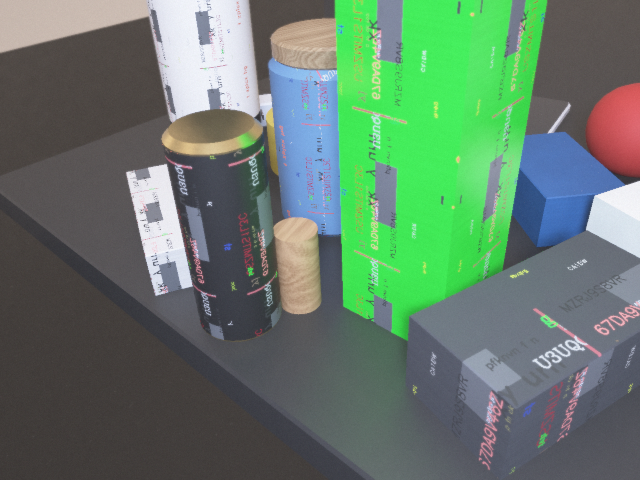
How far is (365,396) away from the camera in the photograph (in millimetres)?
323

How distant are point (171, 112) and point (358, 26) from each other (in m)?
0.312

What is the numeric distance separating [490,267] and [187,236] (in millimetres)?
181

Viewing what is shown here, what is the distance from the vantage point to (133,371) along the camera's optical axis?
162.3 centimetres

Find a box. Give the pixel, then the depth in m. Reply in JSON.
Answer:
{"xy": [557, 188], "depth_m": 0.417}

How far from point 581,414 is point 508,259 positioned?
0.483 feet

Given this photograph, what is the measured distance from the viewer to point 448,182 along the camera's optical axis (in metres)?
0.281

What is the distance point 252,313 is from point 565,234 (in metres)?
0.238

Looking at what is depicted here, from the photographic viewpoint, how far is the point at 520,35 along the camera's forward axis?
0.899ft

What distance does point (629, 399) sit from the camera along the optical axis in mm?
314

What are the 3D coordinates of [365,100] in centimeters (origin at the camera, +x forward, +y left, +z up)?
(29.3, -2.3, 7.0)

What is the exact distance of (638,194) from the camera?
390 millimetres

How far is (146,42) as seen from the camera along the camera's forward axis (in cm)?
437.9

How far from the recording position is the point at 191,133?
0.298 metres

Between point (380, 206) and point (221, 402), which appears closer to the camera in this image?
point (380, 206)

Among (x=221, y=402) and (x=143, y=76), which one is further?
(x=143, y=76)

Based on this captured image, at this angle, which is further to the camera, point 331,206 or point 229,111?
point 331,206

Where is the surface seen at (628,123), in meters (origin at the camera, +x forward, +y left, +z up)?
(0.468, -0.247, 0.093)
